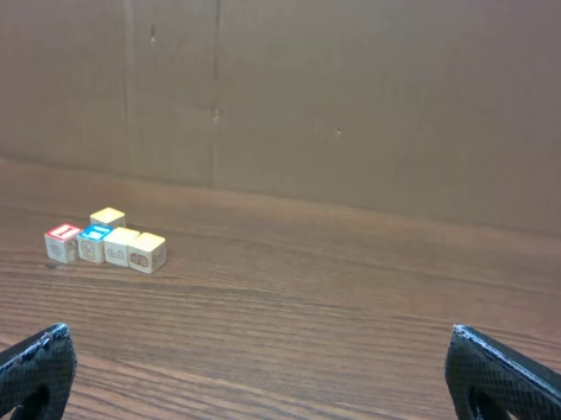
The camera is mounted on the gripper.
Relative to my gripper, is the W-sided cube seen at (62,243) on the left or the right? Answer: left
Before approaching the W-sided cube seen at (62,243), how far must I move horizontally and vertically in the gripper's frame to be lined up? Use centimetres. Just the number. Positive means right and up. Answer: (-21.4, -14.0)
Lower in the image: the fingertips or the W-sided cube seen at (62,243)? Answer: the fingertips
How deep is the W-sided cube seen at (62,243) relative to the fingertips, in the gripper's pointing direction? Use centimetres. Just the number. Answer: 28.7
